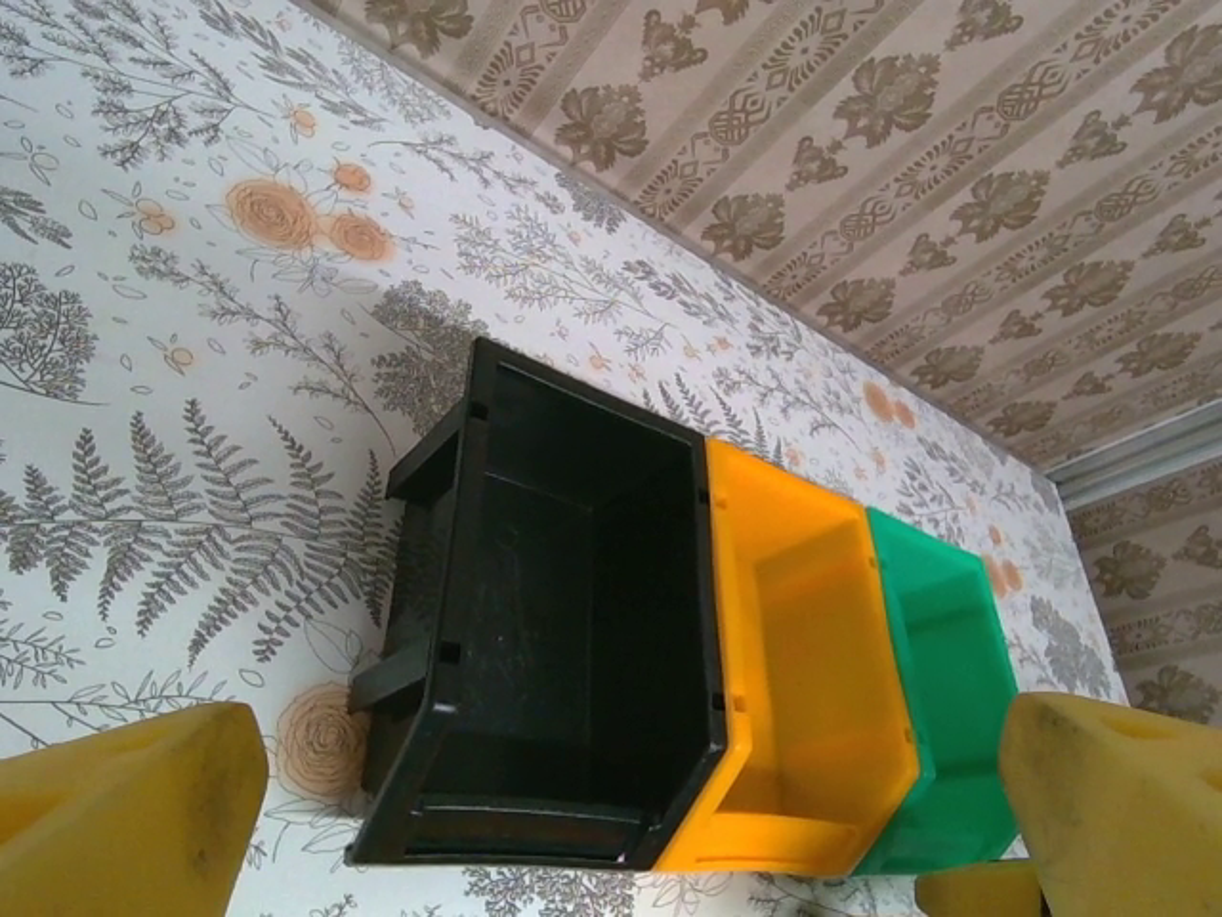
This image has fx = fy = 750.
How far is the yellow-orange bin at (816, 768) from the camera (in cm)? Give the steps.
Real size ≈ 18.0 cm
Edges: (781, 869), (827, 492)
Apparent size = √((827 - 781)² + (869 - 492)²) = 380 px
Depth = focal length · real size / apparent size = 750 · 18.0 / 380 = 35.5 cm
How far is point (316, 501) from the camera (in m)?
0.302
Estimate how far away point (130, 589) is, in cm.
24.9
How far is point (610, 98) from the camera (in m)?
0.506
